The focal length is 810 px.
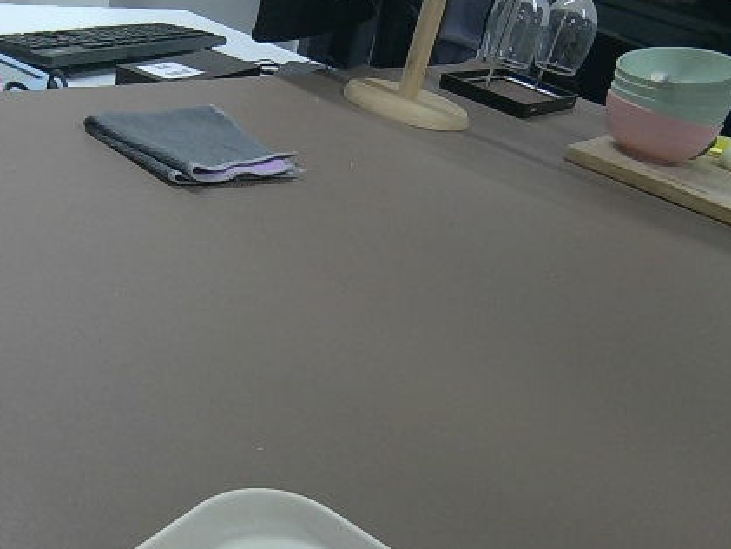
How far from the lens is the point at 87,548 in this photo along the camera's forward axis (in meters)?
0.26

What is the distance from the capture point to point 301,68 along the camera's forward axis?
3.399 feet

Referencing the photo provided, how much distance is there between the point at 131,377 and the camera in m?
0.35

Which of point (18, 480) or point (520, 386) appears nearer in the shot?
point (18, 480)

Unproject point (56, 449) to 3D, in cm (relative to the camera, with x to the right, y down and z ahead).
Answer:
(-11.6, 6.5, 29.6)

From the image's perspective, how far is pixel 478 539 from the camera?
1.019 feet

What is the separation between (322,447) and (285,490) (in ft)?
0.11

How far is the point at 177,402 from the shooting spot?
341 mm

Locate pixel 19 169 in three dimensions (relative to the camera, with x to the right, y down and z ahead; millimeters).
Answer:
(-224, -68, 521)

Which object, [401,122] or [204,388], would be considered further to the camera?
[401,122]

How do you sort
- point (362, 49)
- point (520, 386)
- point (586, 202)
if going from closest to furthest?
1. point (520, 386)
2. point (586, 202)
3. point (362, 49)

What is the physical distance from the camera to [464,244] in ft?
1.97

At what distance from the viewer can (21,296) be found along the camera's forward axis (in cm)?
38.4

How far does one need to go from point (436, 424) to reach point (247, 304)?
0.412 feet

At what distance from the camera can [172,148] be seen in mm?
596

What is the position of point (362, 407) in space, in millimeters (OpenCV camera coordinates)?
(-2, 62, 373)

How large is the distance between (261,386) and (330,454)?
0.05 m

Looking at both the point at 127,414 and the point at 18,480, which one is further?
the point at 127,414

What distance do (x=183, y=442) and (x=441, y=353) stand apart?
0.17 m

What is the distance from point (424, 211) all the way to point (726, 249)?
31.1 centimetres

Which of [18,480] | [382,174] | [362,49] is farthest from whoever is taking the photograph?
[362,49]

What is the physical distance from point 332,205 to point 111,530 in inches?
14.69

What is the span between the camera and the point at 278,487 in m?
0.31
